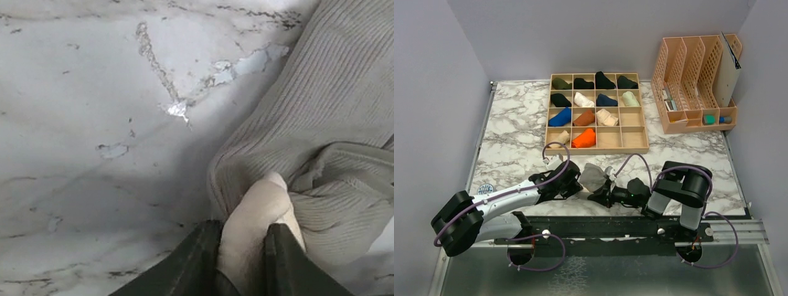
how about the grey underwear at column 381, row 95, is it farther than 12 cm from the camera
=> yes
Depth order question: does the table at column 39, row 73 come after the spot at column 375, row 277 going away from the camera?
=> no
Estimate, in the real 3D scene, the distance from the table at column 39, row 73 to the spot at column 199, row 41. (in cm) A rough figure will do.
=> Roughly 5 cm in a straight line.
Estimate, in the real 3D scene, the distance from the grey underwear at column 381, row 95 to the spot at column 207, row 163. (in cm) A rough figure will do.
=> They're about 7 cm apart.
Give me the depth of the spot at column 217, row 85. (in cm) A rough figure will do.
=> 15 cm.
